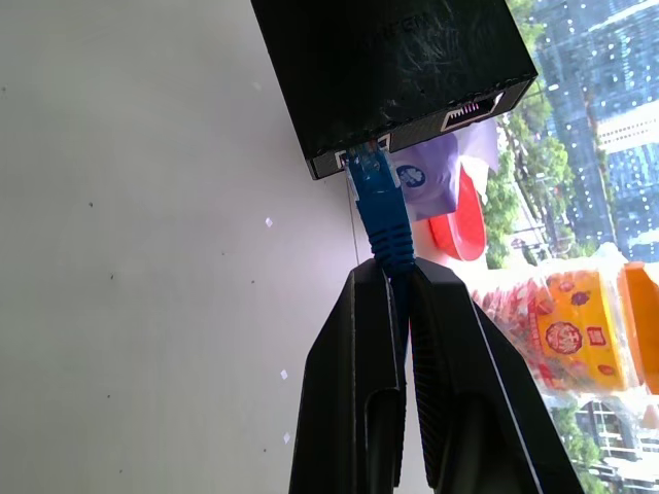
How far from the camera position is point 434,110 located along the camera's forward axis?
0.09m

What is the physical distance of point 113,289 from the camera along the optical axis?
0.18 m

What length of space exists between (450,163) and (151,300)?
9.71 inches

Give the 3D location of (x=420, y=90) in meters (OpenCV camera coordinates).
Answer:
(0.021, -0.034, 0.088)

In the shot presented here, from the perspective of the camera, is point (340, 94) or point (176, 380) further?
point (176, 380)

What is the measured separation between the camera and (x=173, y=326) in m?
0.20

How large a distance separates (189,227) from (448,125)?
0.17 m

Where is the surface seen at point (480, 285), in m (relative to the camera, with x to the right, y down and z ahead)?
(0.195, 0.049, 0.505)

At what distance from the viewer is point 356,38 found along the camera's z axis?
9.1cm

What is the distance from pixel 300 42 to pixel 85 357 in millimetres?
148

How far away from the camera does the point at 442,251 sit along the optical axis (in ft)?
1.63

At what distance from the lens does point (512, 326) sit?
459 millimetres

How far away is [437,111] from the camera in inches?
3.43

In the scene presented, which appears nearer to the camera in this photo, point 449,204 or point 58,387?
point 58,387

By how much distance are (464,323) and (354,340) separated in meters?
0.02

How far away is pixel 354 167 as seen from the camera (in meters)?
0.09

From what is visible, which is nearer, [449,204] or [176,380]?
[176,380]
